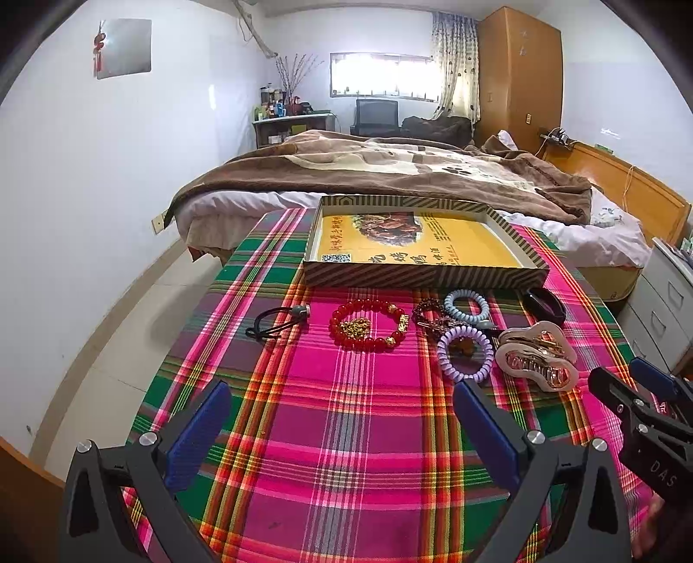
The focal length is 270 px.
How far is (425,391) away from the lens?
20.2cm

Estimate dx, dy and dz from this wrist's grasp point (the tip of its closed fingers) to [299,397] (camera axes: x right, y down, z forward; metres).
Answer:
(-0.035, 0.040, 0.069)

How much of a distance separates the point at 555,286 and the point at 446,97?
270.9 centimetres

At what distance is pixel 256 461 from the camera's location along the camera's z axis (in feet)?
0.515

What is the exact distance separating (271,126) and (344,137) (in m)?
1.041

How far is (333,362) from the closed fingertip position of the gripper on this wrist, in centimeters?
9.9

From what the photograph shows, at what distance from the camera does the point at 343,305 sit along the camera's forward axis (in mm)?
272

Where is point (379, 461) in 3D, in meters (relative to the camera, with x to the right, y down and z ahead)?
(0.025, 0.109, 0.159)

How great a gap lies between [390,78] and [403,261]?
2878mm

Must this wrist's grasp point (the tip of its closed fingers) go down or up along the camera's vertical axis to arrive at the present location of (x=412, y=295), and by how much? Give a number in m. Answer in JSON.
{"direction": "up", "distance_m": 0.043}

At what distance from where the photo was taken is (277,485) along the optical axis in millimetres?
144

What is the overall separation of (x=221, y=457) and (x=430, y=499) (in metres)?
0.149

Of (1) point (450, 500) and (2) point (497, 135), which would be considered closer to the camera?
(1) point (450, 500)

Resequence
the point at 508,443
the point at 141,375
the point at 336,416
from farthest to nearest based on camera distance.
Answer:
the point at 141,375 → the point at 336,416 → the point at 508,443

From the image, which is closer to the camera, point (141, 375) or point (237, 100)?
point (141, 375)

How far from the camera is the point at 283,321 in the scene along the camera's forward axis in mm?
266

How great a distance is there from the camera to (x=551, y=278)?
321 mm

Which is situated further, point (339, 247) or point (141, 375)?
point (141, 375)

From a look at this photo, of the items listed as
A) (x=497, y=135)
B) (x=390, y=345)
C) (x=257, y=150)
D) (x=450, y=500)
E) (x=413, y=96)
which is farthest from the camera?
(x=413, y=96)

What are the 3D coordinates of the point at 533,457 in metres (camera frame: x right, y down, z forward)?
(0.055, 0.045, 0.053)

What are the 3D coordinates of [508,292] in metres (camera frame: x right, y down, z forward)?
(0.213, -0.014, 0.298)

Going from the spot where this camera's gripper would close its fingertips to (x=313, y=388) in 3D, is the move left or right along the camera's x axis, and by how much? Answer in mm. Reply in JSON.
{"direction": "left", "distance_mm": 24}

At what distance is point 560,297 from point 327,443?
1.174ft

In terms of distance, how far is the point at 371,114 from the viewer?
2178 mm

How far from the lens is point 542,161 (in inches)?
46.11

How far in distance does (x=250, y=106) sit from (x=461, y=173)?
2.092m

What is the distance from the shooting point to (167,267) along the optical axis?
1321mm
